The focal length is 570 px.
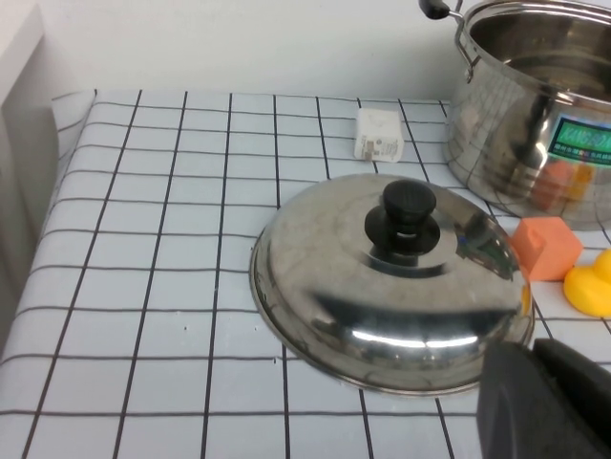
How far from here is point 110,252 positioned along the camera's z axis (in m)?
0.44

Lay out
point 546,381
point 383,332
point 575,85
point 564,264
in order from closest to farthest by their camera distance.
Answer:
point 546,381, point 383,332, point 564,264, point 575,85

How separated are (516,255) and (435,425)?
157mm

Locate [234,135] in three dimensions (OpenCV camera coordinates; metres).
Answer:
(-0.070, -0.106, 0.595)

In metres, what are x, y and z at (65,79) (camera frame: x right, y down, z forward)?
(-0.272, -0.181, 0.668)

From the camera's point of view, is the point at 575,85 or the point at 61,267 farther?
the point at 575,85

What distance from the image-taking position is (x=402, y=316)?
36.3 centimetres

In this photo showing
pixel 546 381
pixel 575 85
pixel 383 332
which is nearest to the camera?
pixel 546 381

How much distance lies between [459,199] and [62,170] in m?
0.36

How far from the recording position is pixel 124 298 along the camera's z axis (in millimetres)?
408

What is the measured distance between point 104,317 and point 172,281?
0.05m

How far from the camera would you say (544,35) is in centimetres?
61.6

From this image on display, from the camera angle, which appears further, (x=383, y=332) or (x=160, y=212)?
(x=160, y=212)

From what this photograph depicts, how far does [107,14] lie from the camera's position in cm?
62.5

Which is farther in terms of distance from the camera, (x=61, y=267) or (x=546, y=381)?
(x=61, y=267)

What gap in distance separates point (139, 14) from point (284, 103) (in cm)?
18.0

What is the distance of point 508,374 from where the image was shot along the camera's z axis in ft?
0.31

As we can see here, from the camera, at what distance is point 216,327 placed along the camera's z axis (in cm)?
39.4

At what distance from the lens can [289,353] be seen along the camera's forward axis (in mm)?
382

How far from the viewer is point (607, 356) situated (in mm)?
408

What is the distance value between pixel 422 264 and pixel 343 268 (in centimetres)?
5.4

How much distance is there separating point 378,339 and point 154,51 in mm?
455

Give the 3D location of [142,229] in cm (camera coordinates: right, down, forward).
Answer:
(-12.9, -0.7, 46.7)
